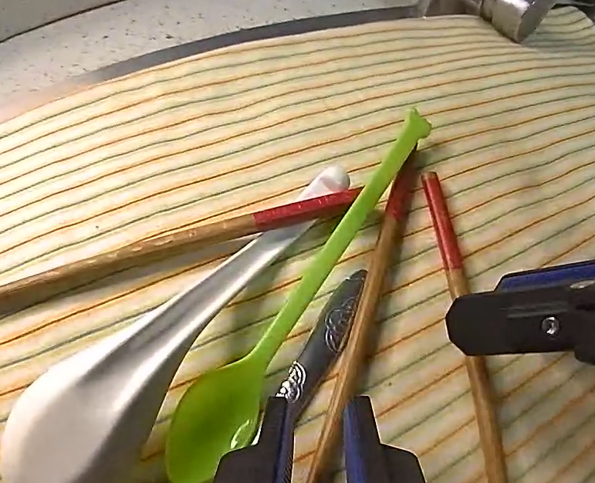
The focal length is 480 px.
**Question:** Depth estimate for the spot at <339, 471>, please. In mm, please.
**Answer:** about 130mm

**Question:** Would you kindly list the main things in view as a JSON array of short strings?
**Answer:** ["green spoon", "white or silver spoon", "wooden chopsticks with red ends", "dark patterned utensil handle", "striped cloth", "speckled countertop", "black and blue gripper parts"]

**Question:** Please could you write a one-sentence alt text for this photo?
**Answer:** Spoons, red-ended chopsticks and a dark-handled utensil lie on a striped cloth, with black gripper parts in the foreground.

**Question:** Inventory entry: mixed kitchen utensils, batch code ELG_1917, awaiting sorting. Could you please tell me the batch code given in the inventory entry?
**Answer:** The batch code given in the entry is ELG_1917.

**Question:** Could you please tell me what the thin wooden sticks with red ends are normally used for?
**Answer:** They look like chopsticks, which are normally used for picking up and eating food.

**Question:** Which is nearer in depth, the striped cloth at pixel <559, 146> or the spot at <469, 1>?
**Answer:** the striped cloth at pixel <559, 146>

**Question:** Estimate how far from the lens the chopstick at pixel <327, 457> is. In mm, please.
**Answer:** about 130mm

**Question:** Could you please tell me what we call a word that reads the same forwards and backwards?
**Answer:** A palindrome

